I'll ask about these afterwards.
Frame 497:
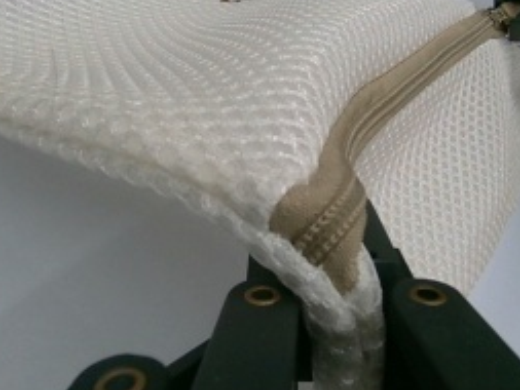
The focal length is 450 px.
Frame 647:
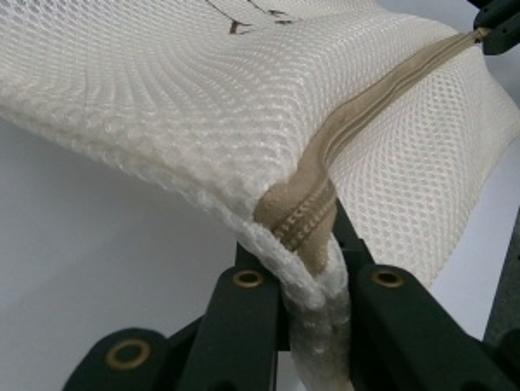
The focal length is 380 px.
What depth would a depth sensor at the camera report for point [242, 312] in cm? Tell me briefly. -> Point [242, 312] lies at roughly 6.2 centimetres from the camera.
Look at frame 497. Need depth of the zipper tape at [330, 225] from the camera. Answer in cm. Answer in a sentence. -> The range from the camera to the zipper tape at [330, 225] is 7.6 centimetres.
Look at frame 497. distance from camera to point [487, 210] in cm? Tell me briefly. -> The distance from the camera to point [487, 210] is 15.5 centimetres.
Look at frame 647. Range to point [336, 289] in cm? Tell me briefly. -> The z-distance from the camera to point [336, 289] is 7.1 centimetres.
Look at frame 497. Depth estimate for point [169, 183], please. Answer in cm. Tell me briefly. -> Judging by eye, point [169, 183] is 7.9 centimetres from the camera.
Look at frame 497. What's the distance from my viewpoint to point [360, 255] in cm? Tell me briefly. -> Judging by eye, point [360, 255] is 7.7 centimetres from the camera.
